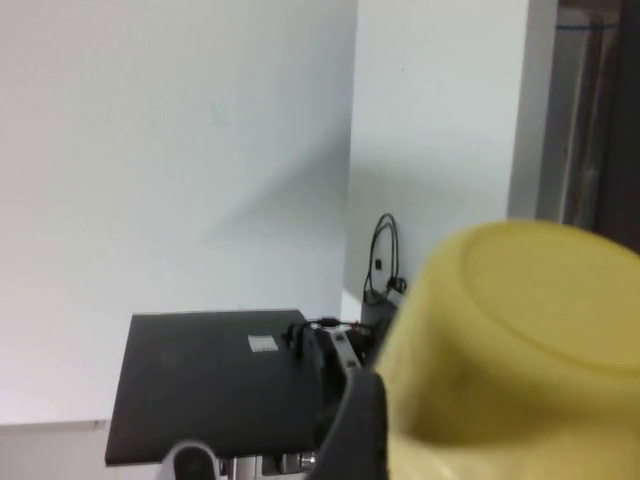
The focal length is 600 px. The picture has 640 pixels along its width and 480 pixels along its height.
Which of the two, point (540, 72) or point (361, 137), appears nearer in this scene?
point (540, 72)

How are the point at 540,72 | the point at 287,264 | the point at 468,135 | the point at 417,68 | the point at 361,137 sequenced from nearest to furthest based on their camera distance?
the point at 540,72 < the point at 468,135 < the point at 417,68 < the point at 361,137 < the point at 287,264

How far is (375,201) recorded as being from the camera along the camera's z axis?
1.096 metres

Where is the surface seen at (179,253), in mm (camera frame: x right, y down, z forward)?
(-292, 14, 1334)

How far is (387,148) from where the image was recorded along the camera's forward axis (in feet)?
3.355

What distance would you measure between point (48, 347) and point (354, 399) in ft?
4.590

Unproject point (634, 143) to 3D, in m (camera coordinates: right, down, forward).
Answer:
(0.286, -0.092, 0.541)

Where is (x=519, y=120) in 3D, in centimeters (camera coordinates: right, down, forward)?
(21.9, -13.4, 64.3)

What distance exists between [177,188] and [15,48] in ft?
1.285

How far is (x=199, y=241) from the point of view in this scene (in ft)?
4.375

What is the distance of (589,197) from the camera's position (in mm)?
599

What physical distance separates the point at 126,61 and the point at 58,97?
0.148 m

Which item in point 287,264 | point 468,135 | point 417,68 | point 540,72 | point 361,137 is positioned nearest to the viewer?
point 540,72

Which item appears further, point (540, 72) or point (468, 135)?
point (468, 135)

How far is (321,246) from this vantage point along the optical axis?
1.398 metres

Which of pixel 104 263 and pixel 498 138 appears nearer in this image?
pixel 498 138

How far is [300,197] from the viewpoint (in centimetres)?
134.7

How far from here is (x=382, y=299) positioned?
1101mm

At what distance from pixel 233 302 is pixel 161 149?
38.7cm

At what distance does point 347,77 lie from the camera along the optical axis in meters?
1.289

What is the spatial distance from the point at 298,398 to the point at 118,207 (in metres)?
0.669

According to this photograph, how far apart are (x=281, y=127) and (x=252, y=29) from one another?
0.662 ft

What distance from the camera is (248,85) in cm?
124.6
